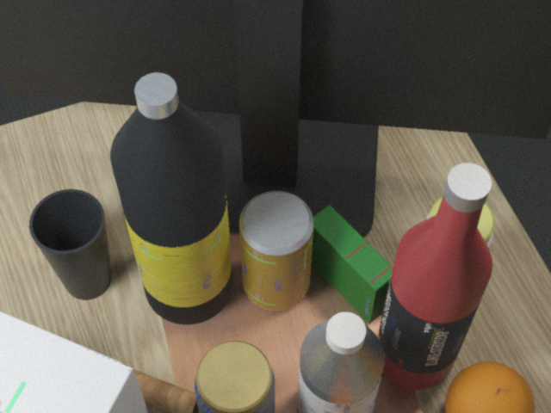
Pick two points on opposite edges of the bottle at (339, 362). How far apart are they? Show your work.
Real span ≈ 6.8 cm
Edges: (300, 362), (384, 362)
Span in the image = 384 - 300 = 84 px
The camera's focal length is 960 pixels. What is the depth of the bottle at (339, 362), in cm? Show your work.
Distance = focal length · real span / span in the image = 960 · 6.8 / 84 = 77.7 cm
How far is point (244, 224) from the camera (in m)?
0.850
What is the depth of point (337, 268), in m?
0.916
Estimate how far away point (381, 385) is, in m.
0.900
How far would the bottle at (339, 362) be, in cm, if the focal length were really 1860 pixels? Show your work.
Distance = focal length · real span / span in the image = 1860 · 6.8 / 84 = 150.6 cm
